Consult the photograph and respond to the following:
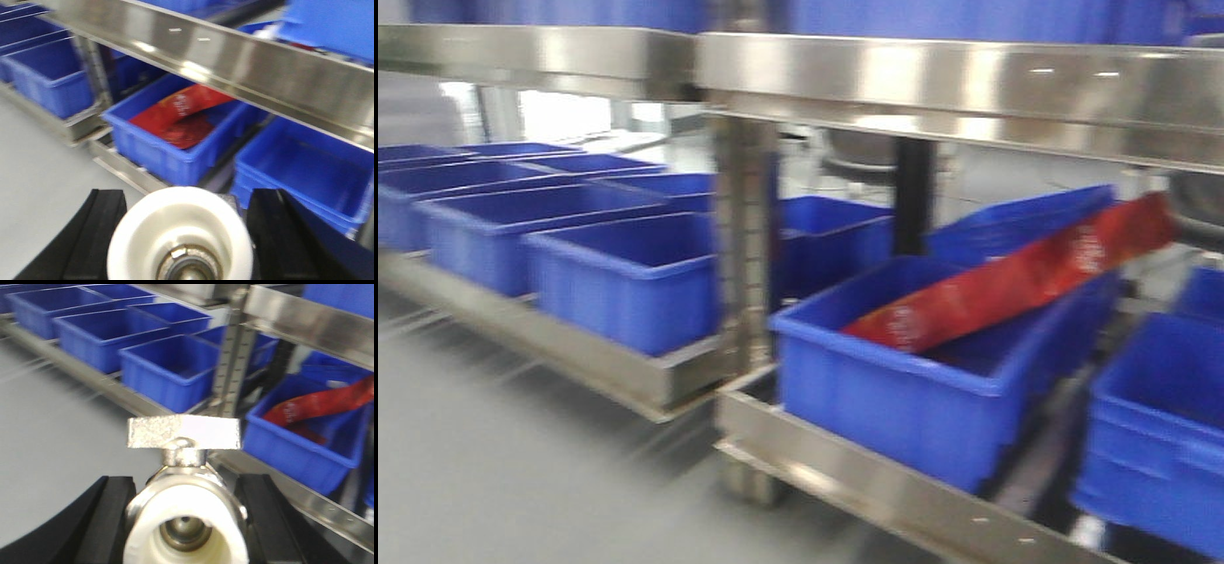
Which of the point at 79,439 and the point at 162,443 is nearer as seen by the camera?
the point at 162,443

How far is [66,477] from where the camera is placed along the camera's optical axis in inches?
49.95

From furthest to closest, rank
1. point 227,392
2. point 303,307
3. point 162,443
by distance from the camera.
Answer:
point 227,392
point 303,307
point 162,443

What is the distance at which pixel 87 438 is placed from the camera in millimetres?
1430

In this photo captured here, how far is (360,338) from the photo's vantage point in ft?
2.33

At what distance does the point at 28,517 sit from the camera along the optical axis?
1.15 meters

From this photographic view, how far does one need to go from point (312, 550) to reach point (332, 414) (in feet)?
4.27

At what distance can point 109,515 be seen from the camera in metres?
0.10

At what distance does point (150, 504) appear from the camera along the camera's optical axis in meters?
0.10

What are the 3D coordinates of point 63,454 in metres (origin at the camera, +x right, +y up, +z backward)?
(-0.504, -0.186, -1.355)

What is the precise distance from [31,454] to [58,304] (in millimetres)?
1119

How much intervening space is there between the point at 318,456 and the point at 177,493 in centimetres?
98.5

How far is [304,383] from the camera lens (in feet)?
4.49

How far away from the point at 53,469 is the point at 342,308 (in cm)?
115.0

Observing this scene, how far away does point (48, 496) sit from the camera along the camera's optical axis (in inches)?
47.28

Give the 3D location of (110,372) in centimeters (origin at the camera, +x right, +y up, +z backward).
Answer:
(-35.1, 19.3, -156.4)

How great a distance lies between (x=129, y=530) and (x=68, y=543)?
0.03 metres

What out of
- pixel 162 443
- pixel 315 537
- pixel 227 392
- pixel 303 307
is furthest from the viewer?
pixel 227 392

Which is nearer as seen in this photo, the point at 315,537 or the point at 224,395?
the point at 315,537

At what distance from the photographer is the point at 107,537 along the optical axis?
8.8 cm

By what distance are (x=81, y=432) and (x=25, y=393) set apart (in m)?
0.46

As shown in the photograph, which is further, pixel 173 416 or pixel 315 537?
pixel 173 416

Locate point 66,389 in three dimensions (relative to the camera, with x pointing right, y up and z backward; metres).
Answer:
(-0.624, 0.115, -1.726)
